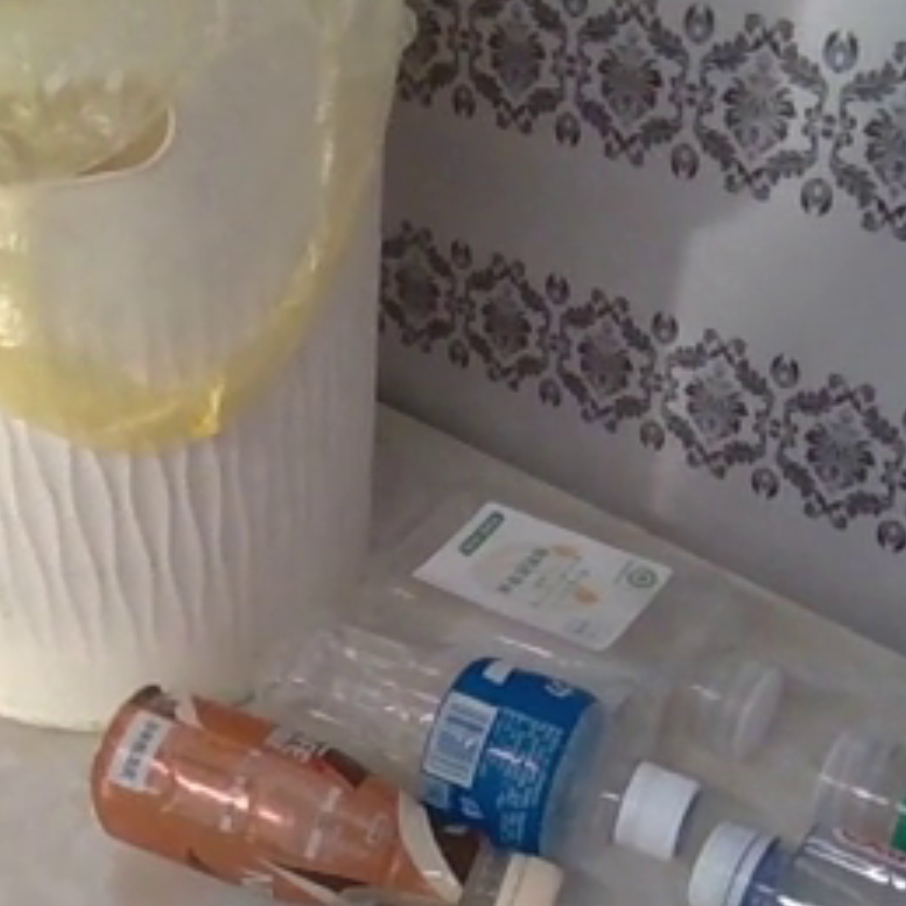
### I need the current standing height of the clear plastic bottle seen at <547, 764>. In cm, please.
6.3

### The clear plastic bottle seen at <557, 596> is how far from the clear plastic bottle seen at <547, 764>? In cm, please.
9.7

